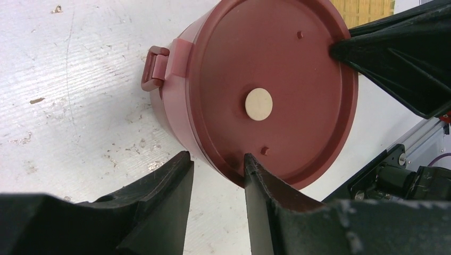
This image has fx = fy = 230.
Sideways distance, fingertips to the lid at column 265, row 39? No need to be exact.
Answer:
right: 3 cm
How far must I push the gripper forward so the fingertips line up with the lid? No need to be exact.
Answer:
about 6 cm
